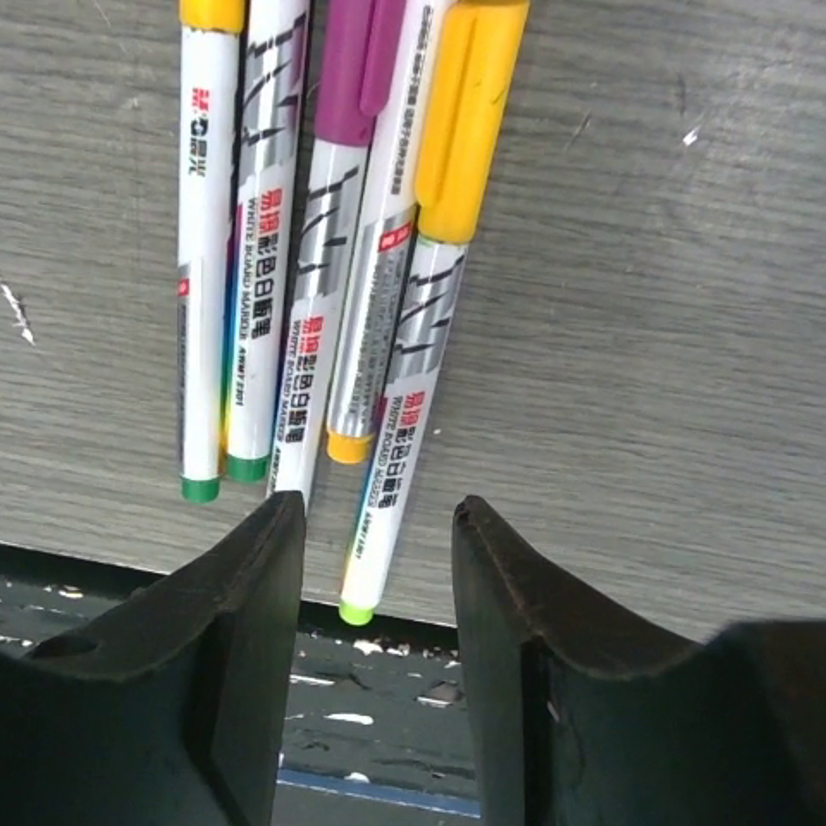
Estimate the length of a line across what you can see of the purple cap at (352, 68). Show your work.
Actual size ≈ 1.2 cm
Opposite edges: (323, 64), (391, 75)
Size in pixels = √((391 − 323)² + (75 − 64)²) = 69 px
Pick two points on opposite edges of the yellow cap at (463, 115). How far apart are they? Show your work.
Actual size ≈ 1.2 cm
Opposite edges: (429, 108), (500, 124)
Size in pixels = √((500 − 429)² + (124 − 108)²) = 73 px
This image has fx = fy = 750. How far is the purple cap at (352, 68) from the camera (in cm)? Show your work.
Distance = focal length × actual size / size in pixels = 750 × 1.2 / 69 = 13.0 cm
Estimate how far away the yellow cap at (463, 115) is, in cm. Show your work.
Distance = focal length × actual size / size in pixels = 750 × 1.2 / 73 = 12.3 cm
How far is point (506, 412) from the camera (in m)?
0.165
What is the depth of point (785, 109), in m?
0.131
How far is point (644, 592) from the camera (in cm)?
18.6
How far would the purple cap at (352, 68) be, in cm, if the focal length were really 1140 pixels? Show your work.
Distance = focal length × actual size / size in pixels = 1140 × 1.2 / 69 = 19.8 cm
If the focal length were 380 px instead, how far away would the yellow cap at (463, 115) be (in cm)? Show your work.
Distance = focal length × actual size / size in pixels = 380 × 1.2 / 73 = 6.2 cm
